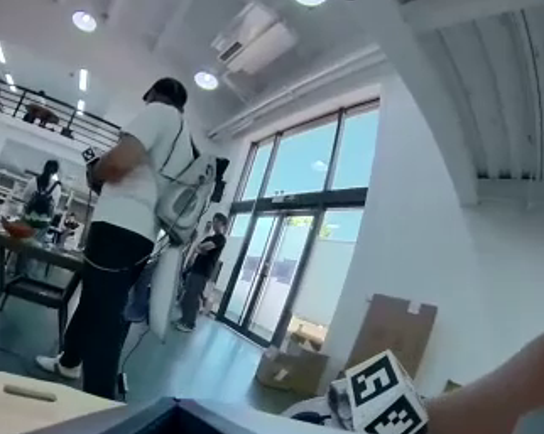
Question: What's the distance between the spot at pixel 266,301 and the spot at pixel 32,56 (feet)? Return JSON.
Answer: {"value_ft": 26.1}

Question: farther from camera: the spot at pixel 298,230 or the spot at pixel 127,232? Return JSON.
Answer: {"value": "spot at pixel 298,230"}

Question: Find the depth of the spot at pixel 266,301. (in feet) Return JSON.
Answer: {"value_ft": 14.5}

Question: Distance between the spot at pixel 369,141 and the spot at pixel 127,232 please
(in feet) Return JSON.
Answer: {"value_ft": 13.8}

